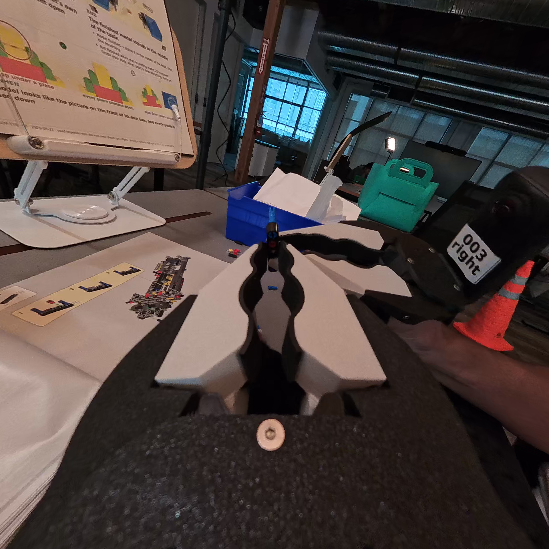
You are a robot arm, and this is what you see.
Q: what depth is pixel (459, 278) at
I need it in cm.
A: The depth is 19.0 centimeters.
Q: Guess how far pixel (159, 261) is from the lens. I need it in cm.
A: Looks like 35.8 centimeters.
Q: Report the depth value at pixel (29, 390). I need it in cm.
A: Maybe 16.1 centimeters.
